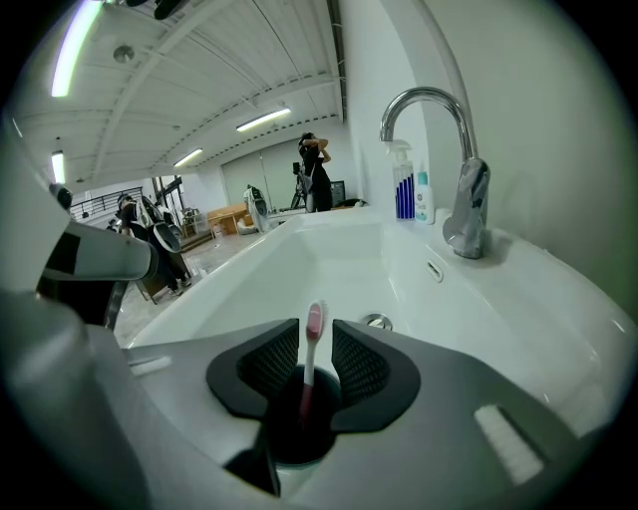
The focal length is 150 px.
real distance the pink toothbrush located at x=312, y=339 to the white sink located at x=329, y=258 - 42cm
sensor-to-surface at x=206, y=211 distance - 490cm
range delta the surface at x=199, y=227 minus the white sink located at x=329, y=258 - 453cm
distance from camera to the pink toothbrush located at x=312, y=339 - 10cm
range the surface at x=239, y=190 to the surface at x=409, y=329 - 574cm
